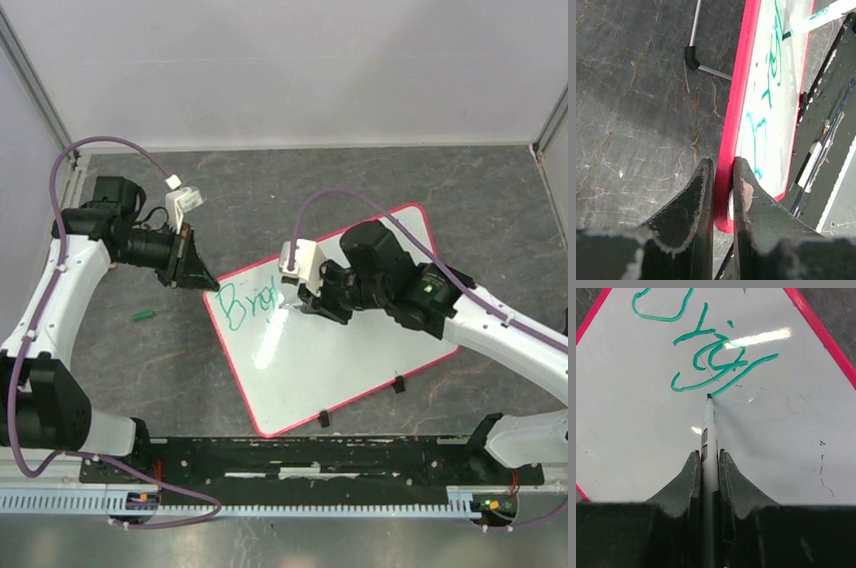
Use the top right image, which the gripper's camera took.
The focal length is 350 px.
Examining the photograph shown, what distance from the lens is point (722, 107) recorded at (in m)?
0.390

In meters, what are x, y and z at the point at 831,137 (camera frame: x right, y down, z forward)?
(0.169, -0.004, 0.498)

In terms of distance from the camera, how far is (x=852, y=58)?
1.705ft

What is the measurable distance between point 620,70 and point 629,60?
14 mm

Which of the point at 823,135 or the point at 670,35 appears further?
the point at 823,135

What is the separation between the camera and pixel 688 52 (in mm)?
360

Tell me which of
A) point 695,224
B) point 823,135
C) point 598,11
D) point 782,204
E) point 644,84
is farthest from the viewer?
point 823,135

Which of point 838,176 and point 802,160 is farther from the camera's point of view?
point 838,176

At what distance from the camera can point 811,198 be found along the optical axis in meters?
0.479

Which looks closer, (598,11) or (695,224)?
(695,224)

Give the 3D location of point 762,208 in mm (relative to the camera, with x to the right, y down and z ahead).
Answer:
(12, 18, 92)

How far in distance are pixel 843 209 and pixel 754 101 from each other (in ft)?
1.390

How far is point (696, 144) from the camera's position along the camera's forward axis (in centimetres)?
37.4

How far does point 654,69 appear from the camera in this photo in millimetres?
342

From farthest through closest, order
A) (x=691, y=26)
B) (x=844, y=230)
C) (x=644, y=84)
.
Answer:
(x=844, y=230) → (x=691, y=26) → (x=644, y=84)

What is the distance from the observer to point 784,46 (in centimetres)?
21.6

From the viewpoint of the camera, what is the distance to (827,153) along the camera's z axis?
495mm

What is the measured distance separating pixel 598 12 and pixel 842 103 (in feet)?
1.189

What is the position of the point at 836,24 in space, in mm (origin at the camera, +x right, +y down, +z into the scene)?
(179, -172, 498)

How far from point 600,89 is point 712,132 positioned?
0.128 meters

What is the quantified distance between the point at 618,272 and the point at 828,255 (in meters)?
0.020

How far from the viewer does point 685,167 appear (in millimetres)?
368

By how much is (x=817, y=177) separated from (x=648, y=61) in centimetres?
28.7
